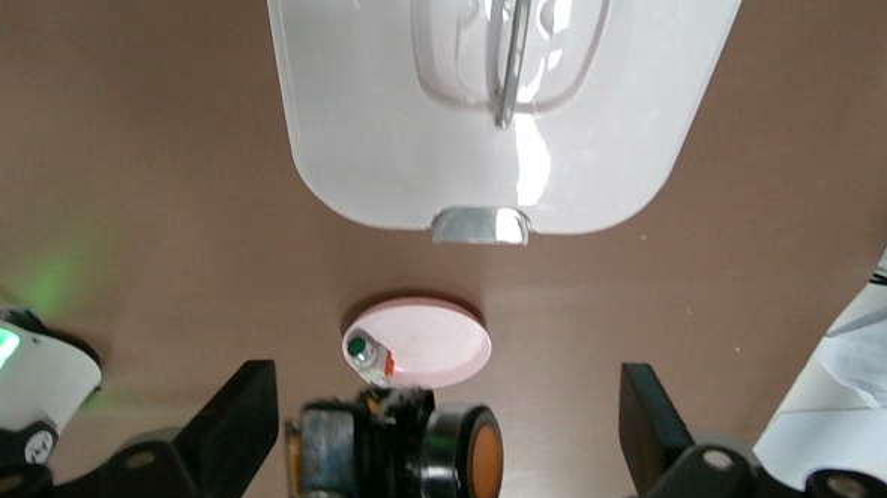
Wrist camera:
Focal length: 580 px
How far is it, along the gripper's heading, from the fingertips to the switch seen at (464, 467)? ~32 mm
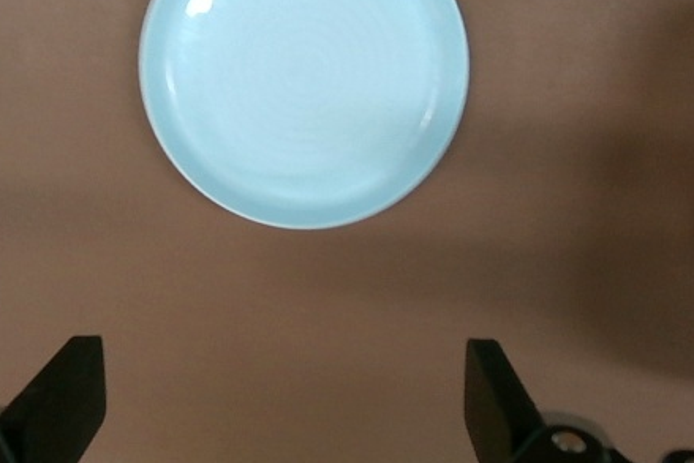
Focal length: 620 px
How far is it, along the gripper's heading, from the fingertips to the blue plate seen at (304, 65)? ~208 mm
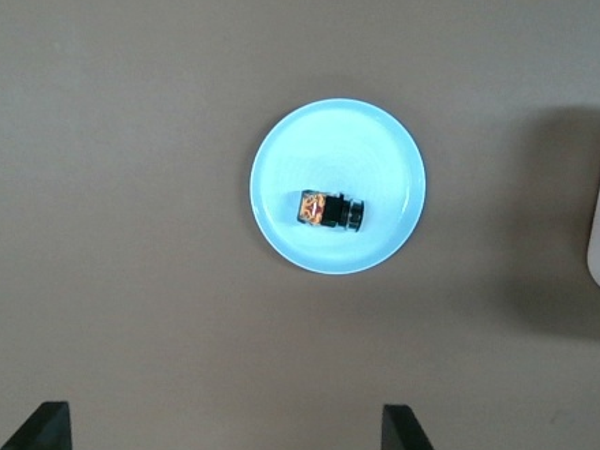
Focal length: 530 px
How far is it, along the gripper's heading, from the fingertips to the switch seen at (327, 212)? ~393 mm
